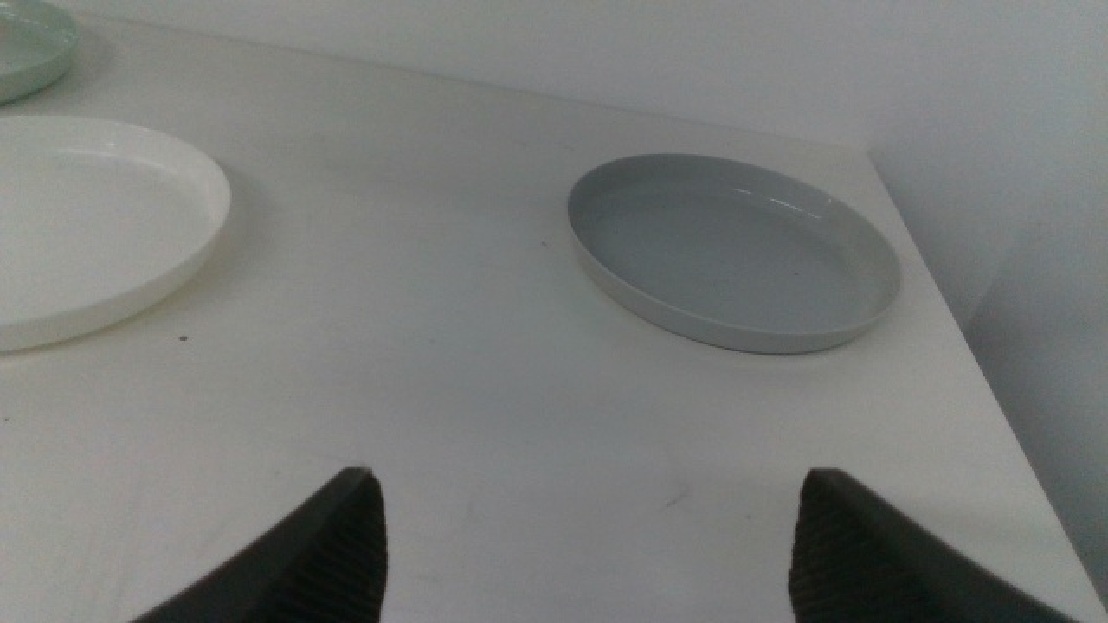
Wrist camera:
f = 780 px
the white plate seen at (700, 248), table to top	1.6 cm
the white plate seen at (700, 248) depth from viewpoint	44.9 cm
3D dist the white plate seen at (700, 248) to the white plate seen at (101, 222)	31.5 cm
